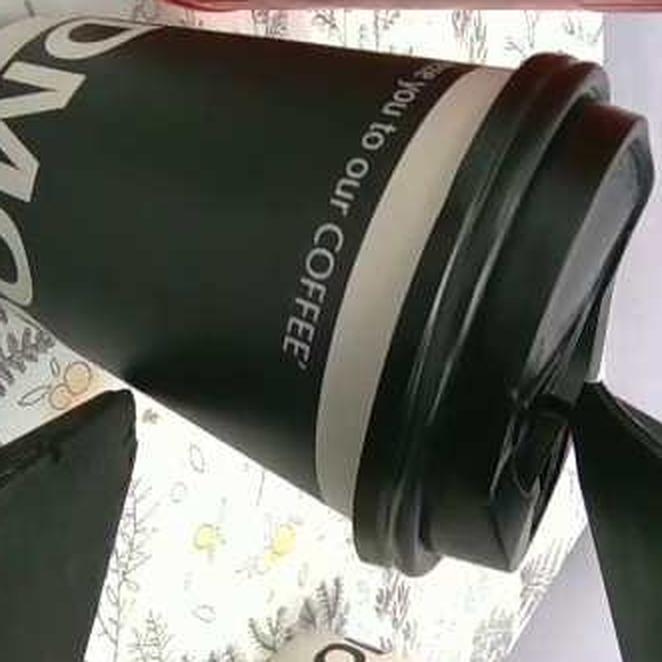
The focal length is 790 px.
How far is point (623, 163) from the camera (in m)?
0.107
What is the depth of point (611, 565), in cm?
12.7
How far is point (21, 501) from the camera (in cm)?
10.0
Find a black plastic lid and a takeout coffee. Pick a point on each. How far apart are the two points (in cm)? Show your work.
Black plastic lid: pixel (465, 447), depth ≈ 10.2 cm
Takeout coffee: pixel (341, 253), depth ≈ 10.1 cm
Gap in the image plane ≈ 3.0 cm
Depth gap = 10.2 − 10.1 = 0.1 cm
Total distance = √(gap in the image plane² + depth gap²) = √(3.0² + 0.1²) = 3.0 cm
